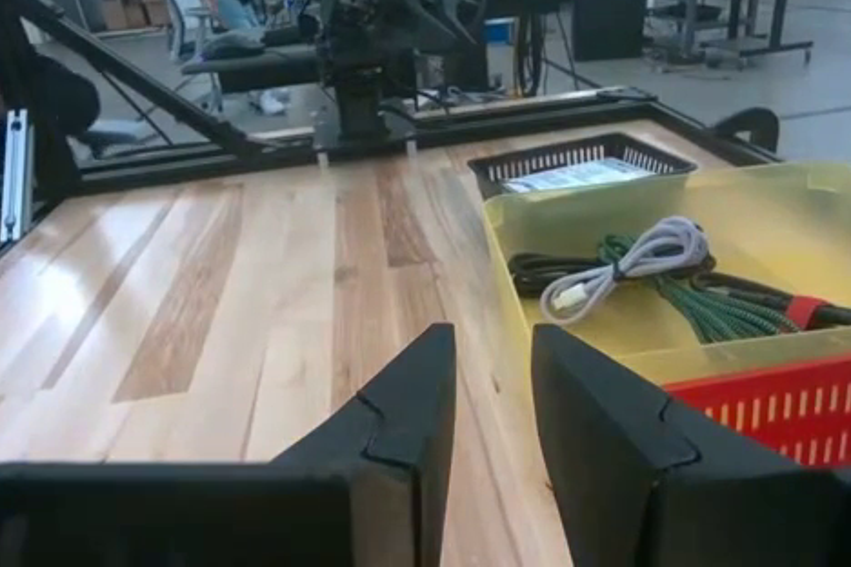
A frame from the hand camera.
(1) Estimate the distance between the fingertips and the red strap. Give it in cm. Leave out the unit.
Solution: 29.4
